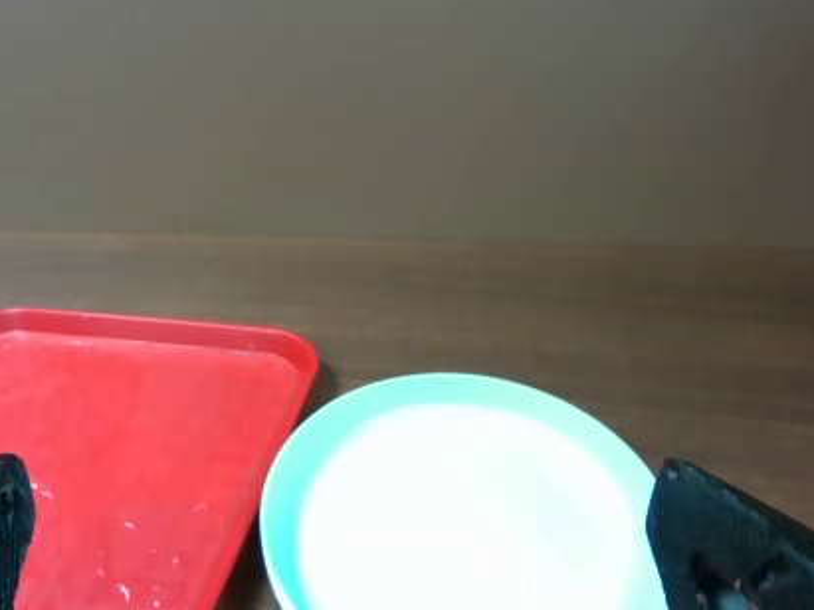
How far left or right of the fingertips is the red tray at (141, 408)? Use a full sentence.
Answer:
To line the gripper up with the red tray, it needs to move 12.8 centimeters left.
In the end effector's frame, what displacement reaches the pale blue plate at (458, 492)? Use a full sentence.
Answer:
The gripper-frame move from the fingertips to the pale blue plate is 5.8 centimeters right, 17.5 centimeters down and 17.3 centimeters forward.
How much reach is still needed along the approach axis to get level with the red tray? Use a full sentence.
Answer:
The red tray lies ahead of the gripper tips, along the gripper axis, by 25.6 centimeters.
